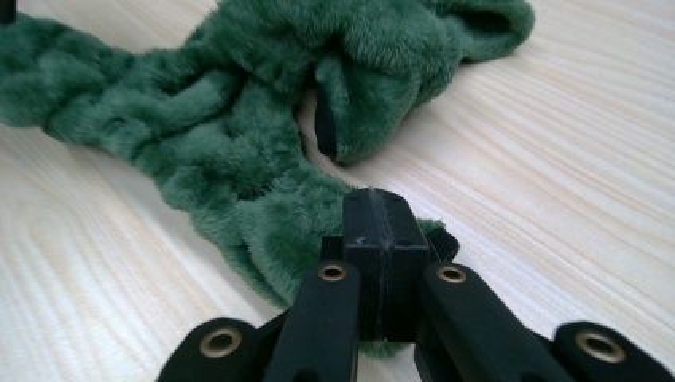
The spot at column 470, row 75 is at a depth of 20.9 cm.
The spot at column 384, row 161 is at a depth of 17.8 cm.
The spot at column 53, row 358 is at a depth of 13.3 cm.
The spot at column 593, row 24 is at a depth of 23.3 cm.
The spot at column 401, row 188 is at a depth of 16.9 cm.
The spot at column 666, row 274 is at a depth of 14.5 cm.
